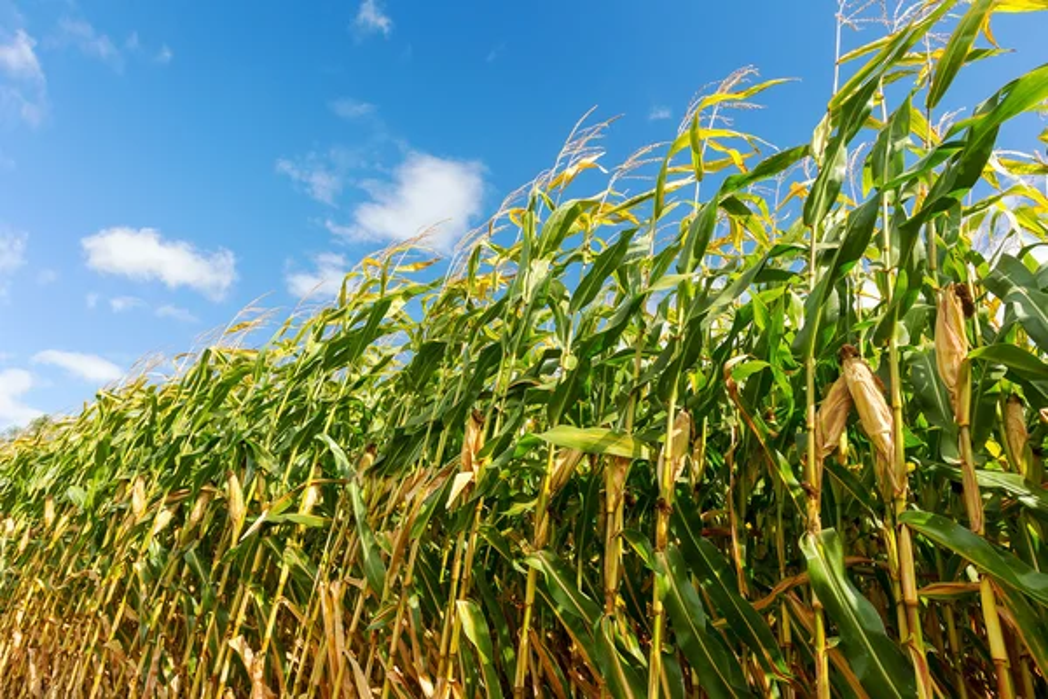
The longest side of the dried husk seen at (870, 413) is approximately 0.25 m.
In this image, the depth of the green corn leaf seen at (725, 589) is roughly 1.58 m.
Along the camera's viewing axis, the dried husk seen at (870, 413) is 1.36 m out.
